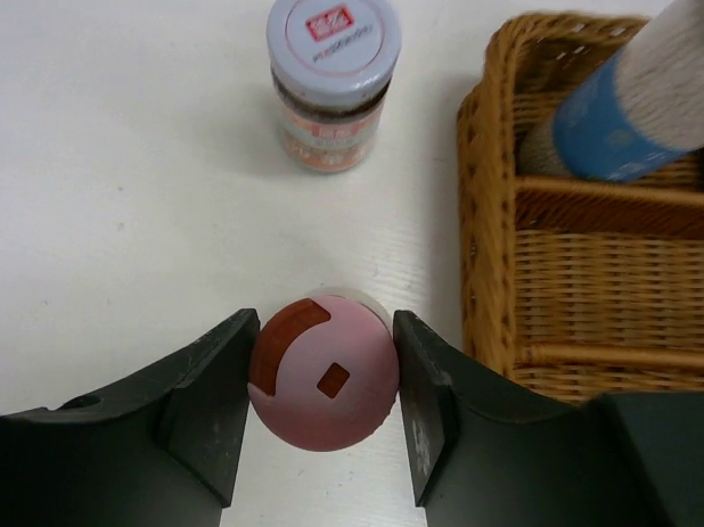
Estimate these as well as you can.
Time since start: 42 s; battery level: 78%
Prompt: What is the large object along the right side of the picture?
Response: A brown wicker basket

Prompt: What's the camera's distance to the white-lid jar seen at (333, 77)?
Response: ~19.8 centimeters

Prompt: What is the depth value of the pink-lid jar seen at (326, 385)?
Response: ~12.1 centimeters

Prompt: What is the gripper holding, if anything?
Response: It is holding a round container with a pink top.

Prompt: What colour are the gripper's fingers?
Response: Black

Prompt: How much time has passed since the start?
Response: 42 s

